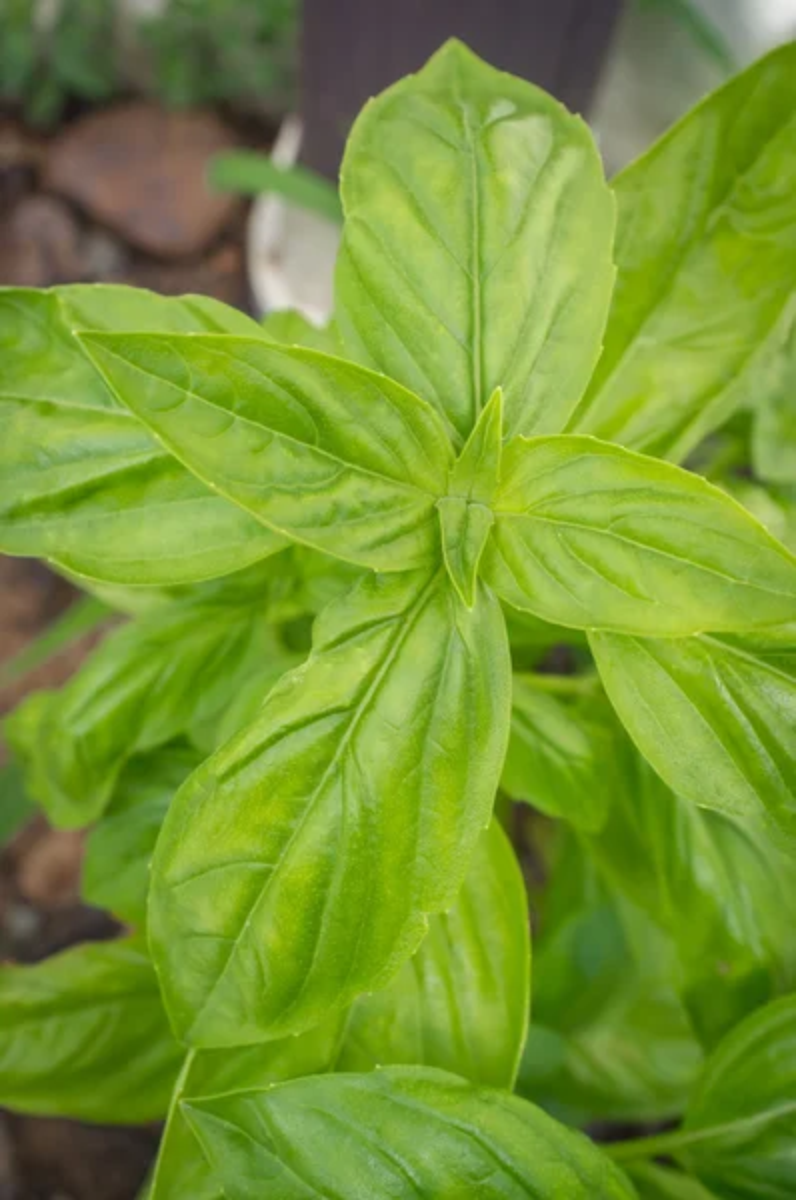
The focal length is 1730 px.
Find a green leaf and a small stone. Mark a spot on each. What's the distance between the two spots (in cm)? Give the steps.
Green leaf: pixel (335, 817), depth: about 25.3 cm
Small stone: pixel (145, 175), depth: about 57.2 cm
Difference across the image: about 18.7 cm
Depth difference = 57.2 - 25.3 = 31.9 cm
Total distance = sqrt(difference across the image^2 + depth difference^2) = sqrt(18.7^2 + 31.9^2) = 37.0 cm
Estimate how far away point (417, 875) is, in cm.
25.2
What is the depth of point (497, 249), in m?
0.26
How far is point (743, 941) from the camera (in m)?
0.29
